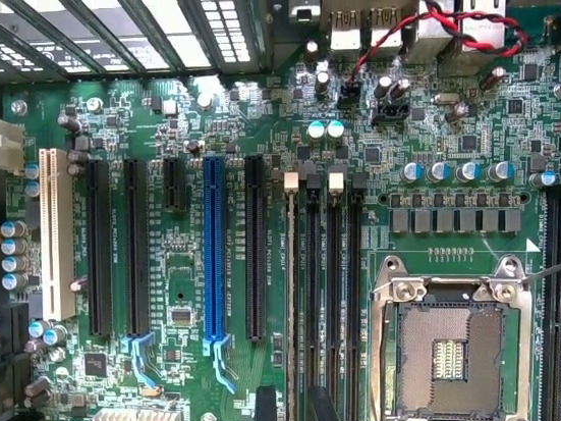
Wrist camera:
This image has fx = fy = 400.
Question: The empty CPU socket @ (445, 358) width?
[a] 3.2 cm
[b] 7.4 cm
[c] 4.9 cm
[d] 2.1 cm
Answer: [c] 4.9 cm

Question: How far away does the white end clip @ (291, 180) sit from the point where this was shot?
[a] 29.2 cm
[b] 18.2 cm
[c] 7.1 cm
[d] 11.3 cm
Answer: [b] 18.2 cm

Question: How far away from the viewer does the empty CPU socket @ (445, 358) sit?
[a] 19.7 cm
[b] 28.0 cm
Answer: [a] 19.7 cm

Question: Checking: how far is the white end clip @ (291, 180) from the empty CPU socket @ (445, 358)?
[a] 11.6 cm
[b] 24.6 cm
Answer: [a] 11.6 cm

